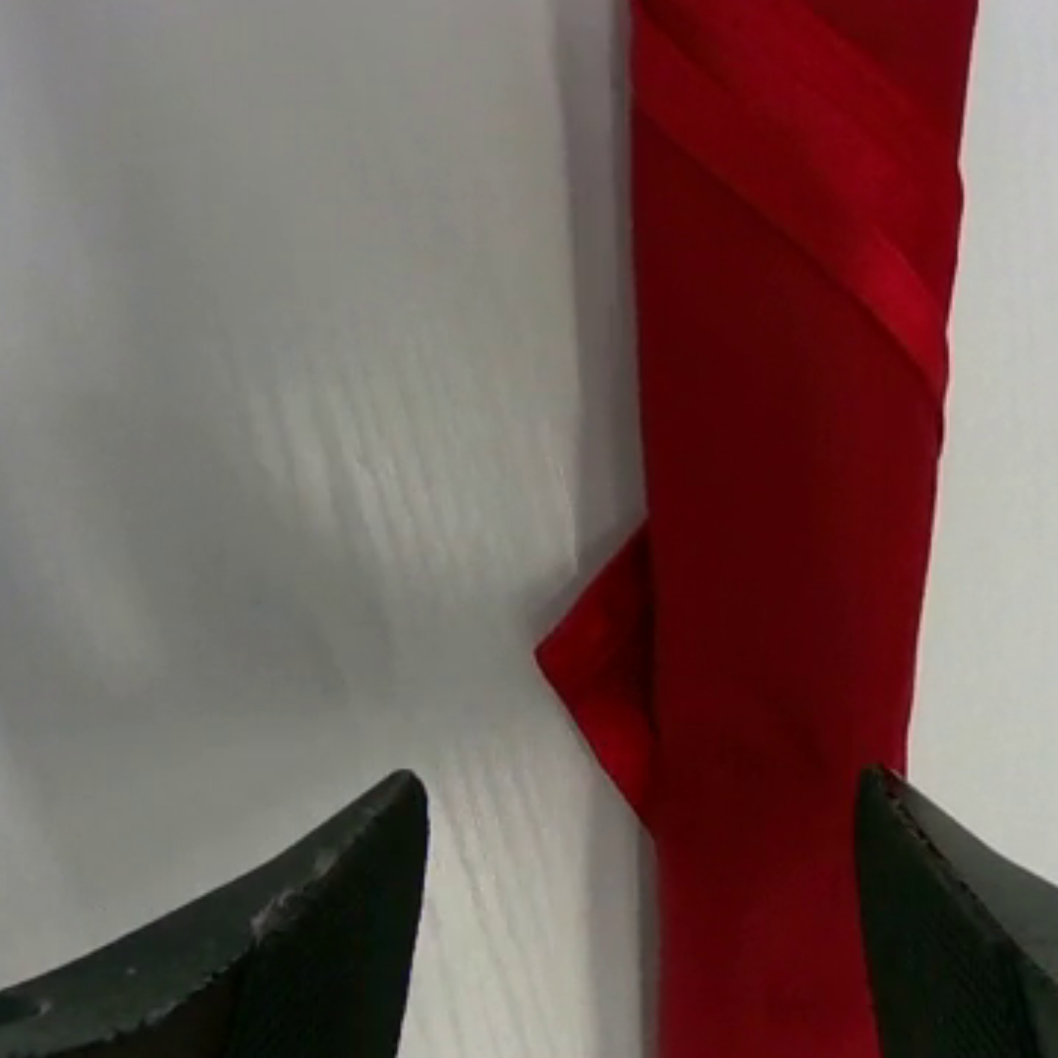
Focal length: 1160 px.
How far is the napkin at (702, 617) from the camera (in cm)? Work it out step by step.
Physical span ≈ 5.1 cm
Edge pixels: (573, 608), (914, 634)
Span in the image = √((914 - 573)² + (634 - 608)²) = 342 px
Depth = focal length × physical span / span in the image = 1160 × 5.1 / 342 = 17.3 cm
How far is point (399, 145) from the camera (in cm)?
14.8
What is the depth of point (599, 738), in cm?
18.0
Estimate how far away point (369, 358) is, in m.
0.152
